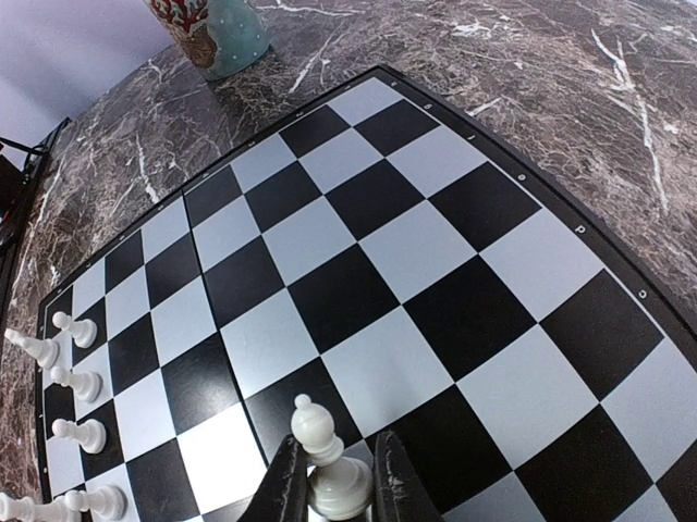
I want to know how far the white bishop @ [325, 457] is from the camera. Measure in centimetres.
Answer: 8.2 cm
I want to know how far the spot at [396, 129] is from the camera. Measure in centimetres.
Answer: 16.6 cm
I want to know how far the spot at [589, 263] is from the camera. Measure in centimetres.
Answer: 10.4 cm
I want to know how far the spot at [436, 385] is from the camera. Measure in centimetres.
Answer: 10.4 cm
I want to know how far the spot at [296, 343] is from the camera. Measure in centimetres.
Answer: 12.6 cm
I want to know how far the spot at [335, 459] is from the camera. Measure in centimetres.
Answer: 8.5 cm
